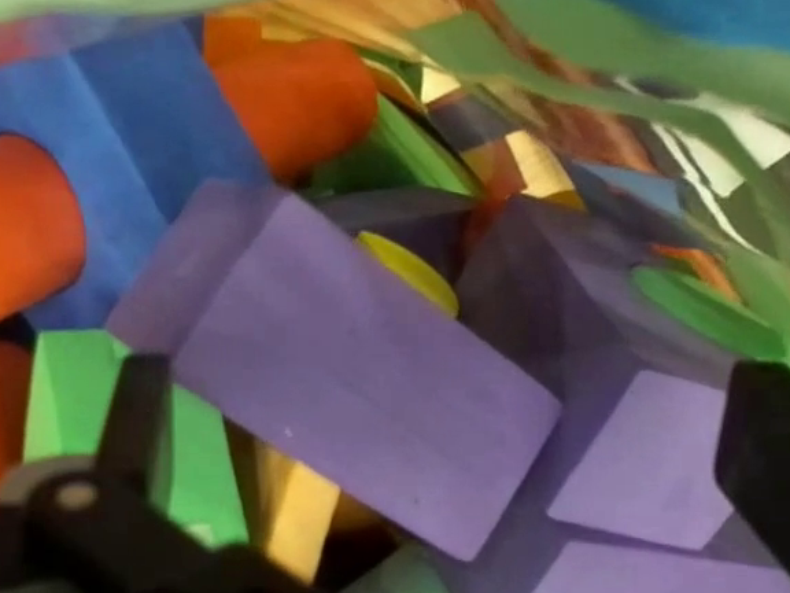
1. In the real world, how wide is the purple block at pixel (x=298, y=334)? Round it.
4 cm
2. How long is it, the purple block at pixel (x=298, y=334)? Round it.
8 cm
